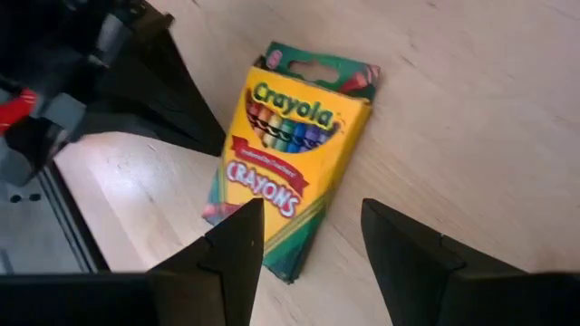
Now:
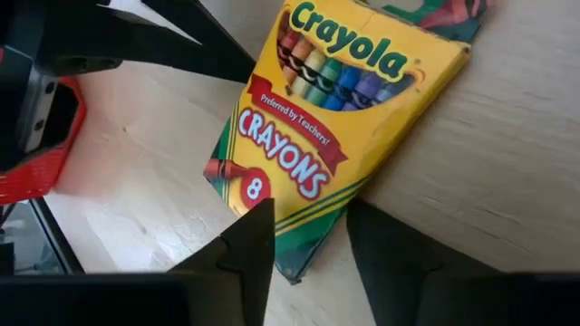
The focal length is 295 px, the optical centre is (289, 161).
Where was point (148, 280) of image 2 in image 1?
on the gripper
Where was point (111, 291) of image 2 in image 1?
on the gripper
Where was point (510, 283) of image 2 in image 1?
on the gripper
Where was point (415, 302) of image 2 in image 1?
on the gripper
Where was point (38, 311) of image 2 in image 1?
on the gripper
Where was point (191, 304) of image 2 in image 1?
on the gripper
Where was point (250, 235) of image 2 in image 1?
on the gripper
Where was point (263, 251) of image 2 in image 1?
on the gripper
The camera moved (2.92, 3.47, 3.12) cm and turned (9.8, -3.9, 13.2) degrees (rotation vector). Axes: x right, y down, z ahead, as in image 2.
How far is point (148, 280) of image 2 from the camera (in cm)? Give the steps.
Match in image 1: it moves with the camera, so can't triangulate
Depth by eye ≈ 3.4 cm
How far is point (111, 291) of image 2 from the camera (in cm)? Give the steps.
Match in image 1: it moves with the camera, so can't triangulate
Depth by eye ≈ 3.4 cm
